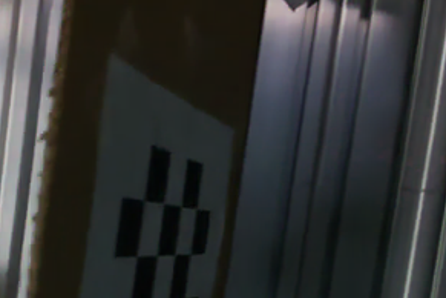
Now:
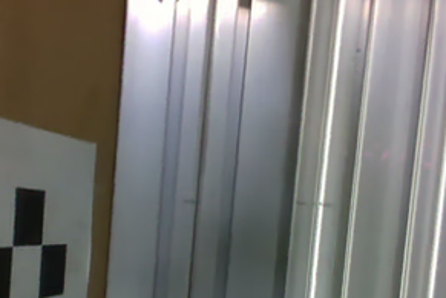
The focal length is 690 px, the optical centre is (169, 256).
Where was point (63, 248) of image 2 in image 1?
[208, 214]
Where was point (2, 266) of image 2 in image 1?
[174, 221]
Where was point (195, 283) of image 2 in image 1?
[306, 254]
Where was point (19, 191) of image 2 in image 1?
[188, 162]
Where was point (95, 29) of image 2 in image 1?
[242, 31]
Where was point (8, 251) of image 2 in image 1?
[178, 209]
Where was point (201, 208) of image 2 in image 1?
[316, 189]
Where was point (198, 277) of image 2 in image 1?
[309, 249]
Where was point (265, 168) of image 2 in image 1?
[374, 157]
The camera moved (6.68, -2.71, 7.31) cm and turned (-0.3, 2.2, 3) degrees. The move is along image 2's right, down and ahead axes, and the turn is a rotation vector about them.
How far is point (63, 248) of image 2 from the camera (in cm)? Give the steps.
Same point in image 1: (208, 214)
Lens distortion: small
With the camera's turn undone = (208, 214) rotated by (0.3, -2.2, -3) degrees = (179, 209)
Shift in x = 179 - 63 = 116 px
Pixels from centre = 179 - 169 = 10 px
Depth = (focal length * move right - pixels from centre * move ahead) / shift = (690 * 6.68 - 10 * 7.31) / 116 = (4609.2 - 73.1) / 116 = 4536.1 / 116 = 39.1 cm
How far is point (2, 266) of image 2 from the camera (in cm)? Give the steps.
Same point in image 1: (174, 221)
Lens distortion: small
With the camera's turn undone = (174, 221) rotated by (0.3, -2.2, -3) degrees = (146, 218)
Shift in x = 146 - 2 = 144 px
Pixels from centre = 146 - 169 = -23 px
Depth = (focal length * move right - pixels from centre * move ahead) / shift = (690 * 6.68 - (-23) * 7.31) / 144 = (4609.2 - (-168.13)) / 144 = 4777.33 / 144 = 33.2 cm
